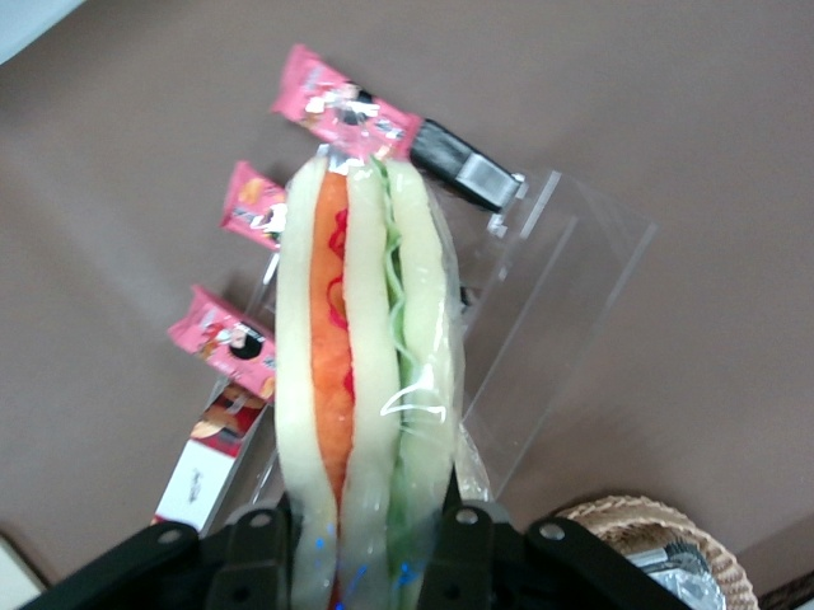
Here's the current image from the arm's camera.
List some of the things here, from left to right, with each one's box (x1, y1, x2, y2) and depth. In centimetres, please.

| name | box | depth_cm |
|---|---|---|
| pink snack packet | [168, 286, 276, 399] | 41.6 |
| clear plastic container | [204, 170, 656, 532] | 46.7 |
| pink snack packet | [221, 160, 286, 250] | 39.2 |
| pink snack packet | [271, 44, 424, 159] | 37.4 |
| woven wicker basket | [558, 497, 758, 610] | 44.7 |
| silver plastic packet | [627, 543, 726, 610] | 42.9 |

